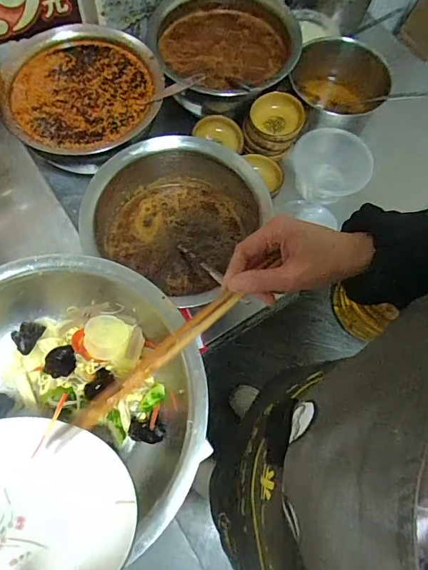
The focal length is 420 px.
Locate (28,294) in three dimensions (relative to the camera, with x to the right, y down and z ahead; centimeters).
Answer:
(-24.0, 1.2, 52.4)

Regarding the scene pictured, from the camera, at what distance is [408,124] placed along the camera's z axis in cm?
82.5

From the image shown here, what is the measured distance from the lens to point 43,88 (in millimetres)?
721

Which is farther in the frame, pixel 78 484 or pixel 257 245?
pixel 78 484

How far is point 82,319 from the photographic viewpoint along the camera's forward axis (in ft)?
1.815

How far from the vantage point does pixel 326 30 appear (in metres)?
0.965

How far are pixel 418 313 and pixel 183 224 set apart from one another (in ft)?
1.643

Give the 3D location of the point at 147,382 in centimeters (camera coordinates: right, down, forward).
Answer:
(-8.6, 12.5, 53.8)

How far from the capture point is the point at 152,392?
52.7cm

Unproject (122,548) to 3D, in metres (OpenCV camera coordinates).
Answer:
(-0.077, 0.218, 0.354)

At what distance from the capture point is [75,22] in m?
0.759

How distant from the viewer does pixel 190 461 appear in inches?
17.73

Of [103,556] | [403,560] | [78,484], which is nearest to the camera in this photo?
[403,560]

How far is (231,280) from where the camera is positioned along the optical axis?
0.378 metres

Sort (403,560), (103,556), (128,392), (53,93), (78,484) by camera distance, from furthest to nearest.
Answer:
(53,93) > (128,392) > (78,484) > (103,556) > (403,560)

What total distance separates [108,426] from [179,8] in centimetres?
81.4

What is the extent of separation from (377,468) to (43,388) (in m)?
0.429

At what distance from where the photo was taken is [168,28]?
0.843 metres

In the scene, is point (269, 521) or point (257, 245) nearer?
point (257, 245)

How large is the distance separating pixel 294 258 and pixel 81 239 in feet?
1.233

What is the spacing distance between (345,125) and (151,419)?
24.99 inches

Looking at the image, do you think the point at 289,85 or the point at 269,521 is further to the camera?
the point at 289,85

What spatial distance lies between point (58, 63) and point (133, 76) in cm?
14.3
